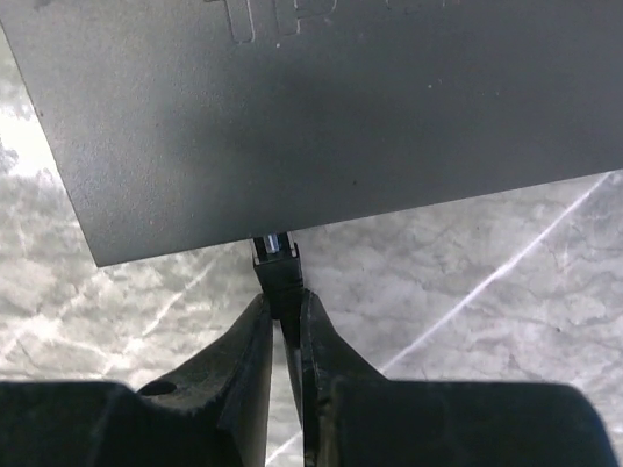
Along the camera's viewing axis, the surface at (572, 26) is ten centimetres out.
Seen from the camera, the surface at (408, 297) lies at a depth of sixteen centimetres.
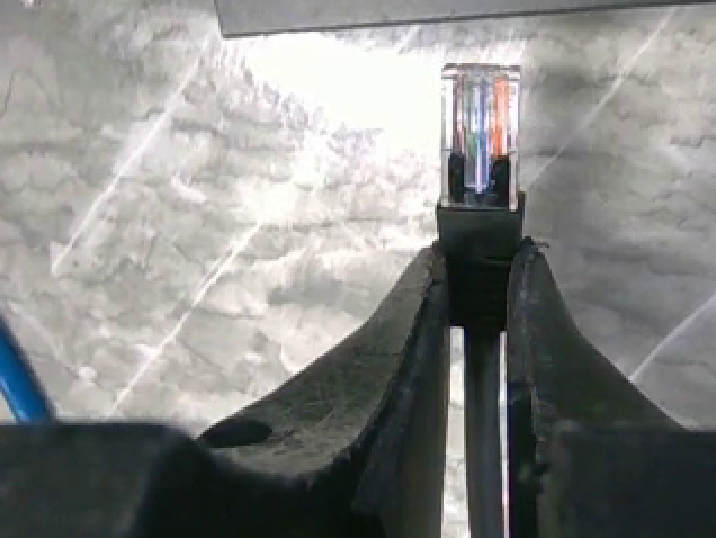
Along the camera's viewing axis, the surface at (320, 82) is seventeen centimetres out.
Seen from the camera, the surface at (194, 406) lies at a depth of twenty-one centimetres.
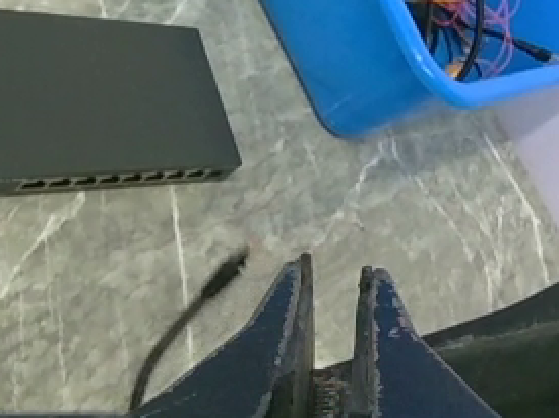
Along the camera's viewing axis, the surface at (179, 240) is forty-nine centimetres out.
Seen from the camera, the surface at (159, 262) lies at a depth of forty-seven centimetres.
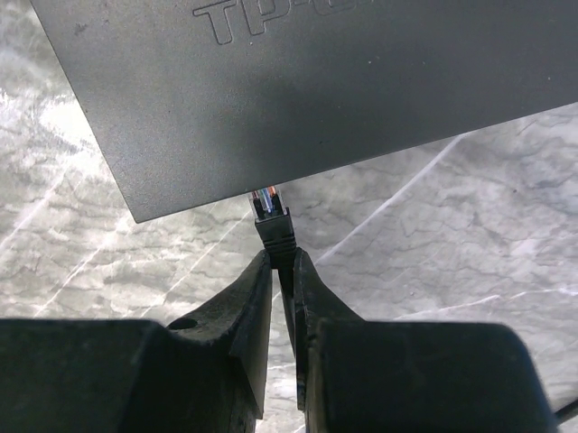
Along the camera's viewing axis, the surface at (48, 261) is fifteen centimetres out.
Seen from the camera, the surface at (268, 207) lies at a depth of thirteen centimetres.
